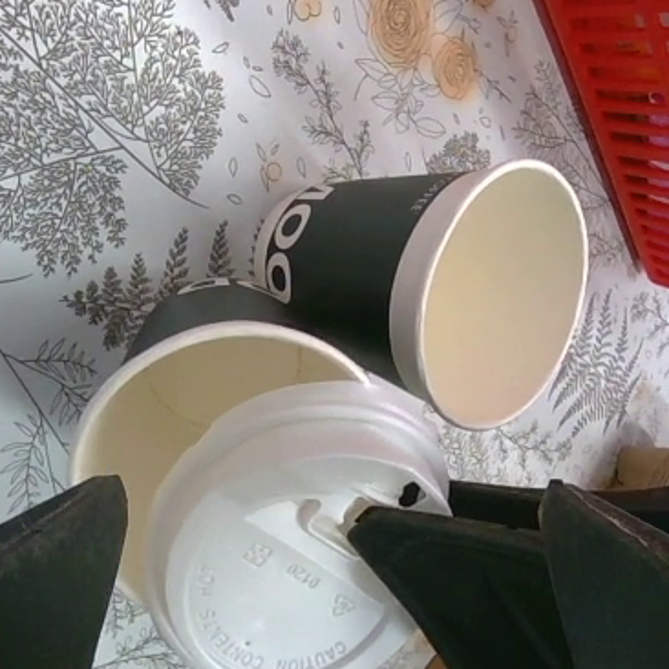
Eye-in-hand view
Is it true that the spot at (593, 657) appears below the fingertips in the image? Yes.
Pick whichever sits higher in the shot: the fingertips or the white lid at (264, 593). The fingertips.
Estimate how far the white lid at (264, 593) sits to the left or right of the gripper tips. 0.019 m left.
